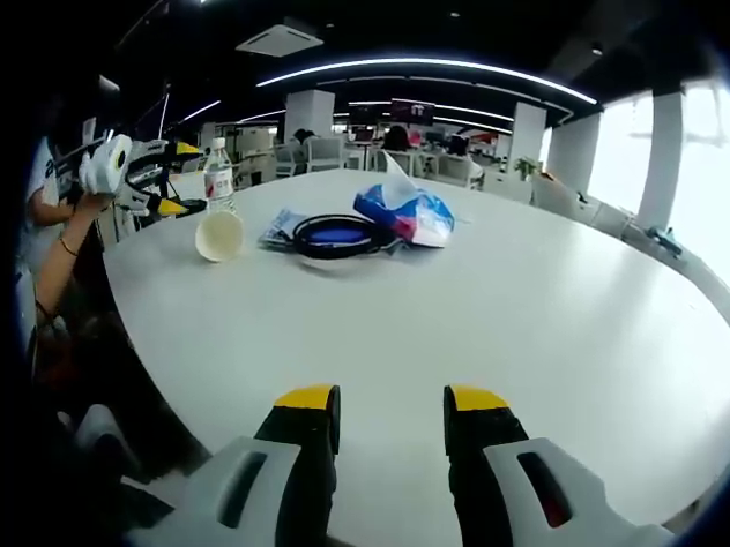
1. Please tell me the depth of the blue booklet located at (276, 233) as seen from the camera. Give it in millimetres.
355
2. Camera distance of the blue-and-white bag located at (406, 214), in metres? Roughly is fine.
0.32
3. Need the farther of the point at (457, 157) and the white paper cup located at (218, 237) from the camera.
point at (457, 157)
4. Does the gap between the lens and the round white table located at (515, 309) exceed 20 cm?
yes
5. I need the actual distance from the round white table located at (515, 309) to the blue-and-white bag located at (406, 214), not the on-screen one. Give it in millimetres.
189
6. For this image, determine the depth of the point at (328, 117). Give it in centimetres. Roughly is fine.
492
